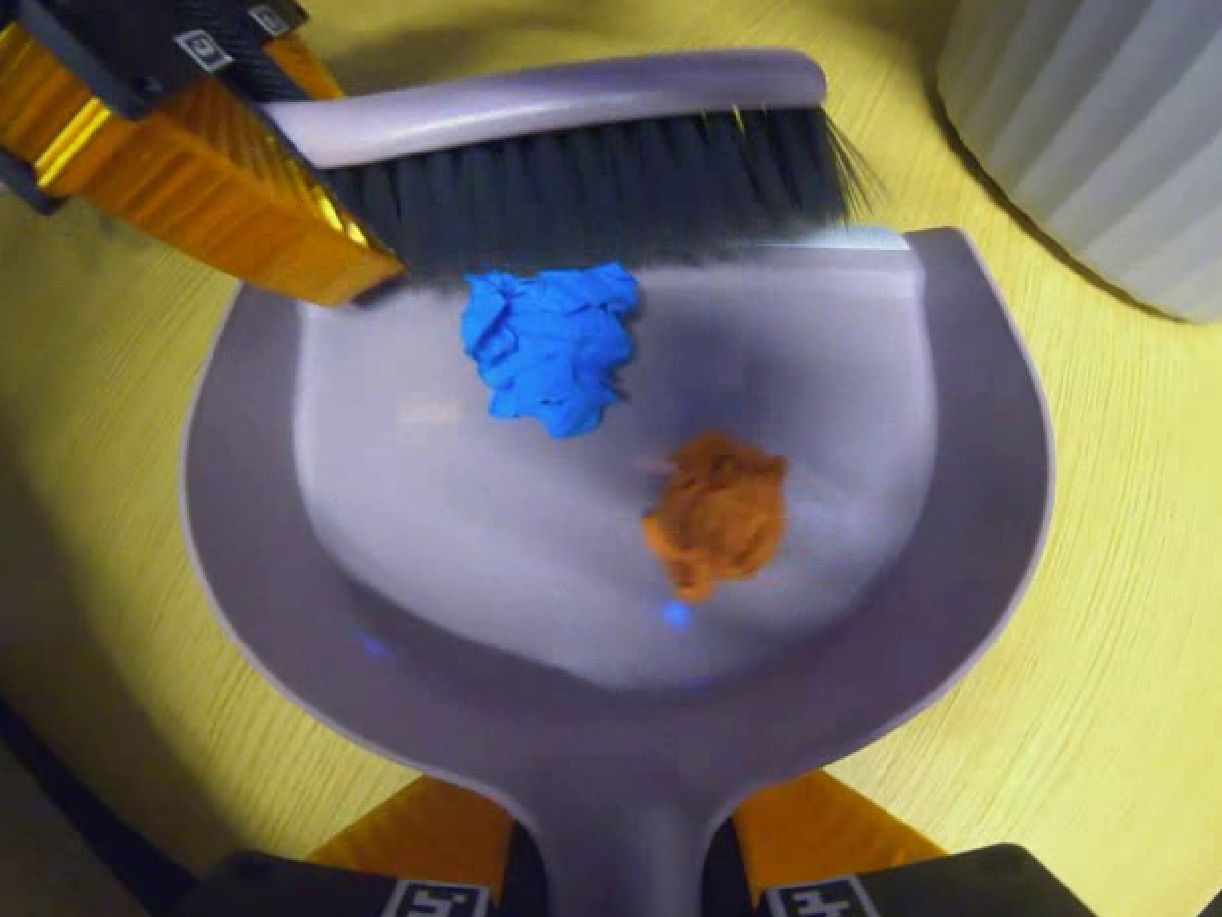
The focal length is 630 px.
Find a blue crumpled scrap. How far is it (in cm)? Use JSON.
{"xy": [551, 345], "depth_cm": 16.3}
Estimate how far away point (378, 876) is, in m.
0.067
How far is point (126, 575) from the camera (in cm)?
18.0
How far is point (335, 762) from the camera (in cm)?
16.1
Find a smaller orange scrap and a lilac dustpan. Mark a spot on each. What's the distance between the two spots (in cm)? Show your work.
Smaller orange scrap: at (715, 514), depth: about 15.4 cm
Lilac dustpan: at (538, 715), depth: about 13.2 cm
Offset in the image plane: about 6.6 cm
Depth offset = 15.4 - 13.2 = 2.2 cm
Total distance = sqrt(offset in the image plane^2 + depth offset^2) = sqrt(6.6^2 + 2.2^2) = 7.0 cm
